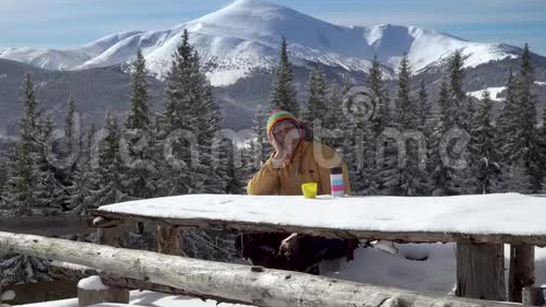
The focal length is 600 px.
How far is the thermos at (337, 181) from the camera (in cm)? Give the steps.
Edge pixels: (336, 166), (338, 196)
True span across the view: about 31.0 cm
Apparent span = sqrt((338 - 336)^2 + (196 - 166)^2) = 30 px
Depth = focal length * true span / apparent span = 600 * 31.0 / 30 = 620.0 cm
